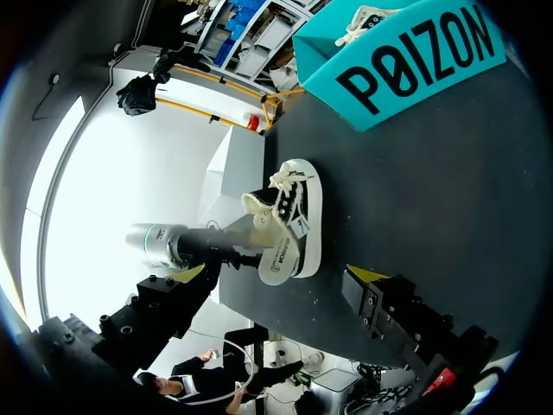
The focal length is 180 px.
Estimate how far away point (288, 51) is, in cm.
170.0
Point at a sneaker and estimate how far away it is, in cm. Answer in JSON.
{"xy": [287, 209], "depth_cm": 30.9}
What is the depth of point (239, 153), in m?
0.595
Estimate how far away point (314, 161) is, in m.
0.414
